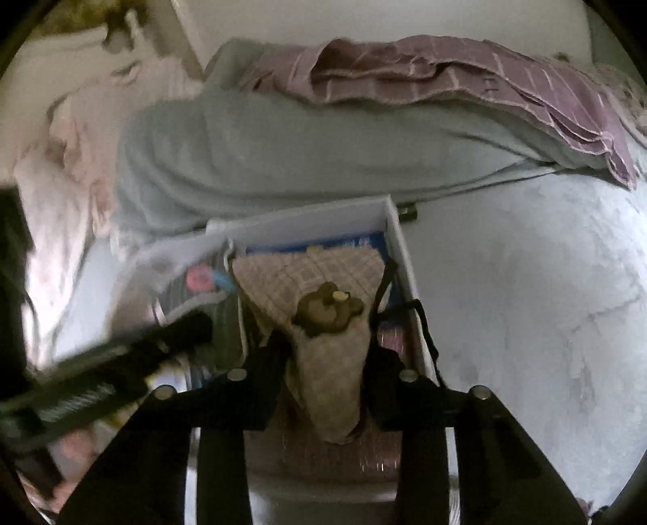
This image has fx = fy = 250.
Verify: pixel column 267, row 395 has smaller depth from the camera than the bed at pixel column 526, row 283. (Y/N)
Y
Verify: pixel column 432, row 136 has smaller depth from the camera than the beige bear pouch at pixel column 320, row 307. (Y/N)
N
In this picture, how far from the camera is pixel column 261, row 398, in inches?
2.8 inches
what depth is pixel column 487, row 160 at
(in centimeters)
19.2 centimeters
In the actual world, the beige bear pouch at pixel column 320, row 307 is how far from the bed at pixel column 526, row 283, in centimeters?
17.2 centimeters
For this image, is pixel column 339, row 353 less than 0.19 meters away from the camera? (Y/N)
Y
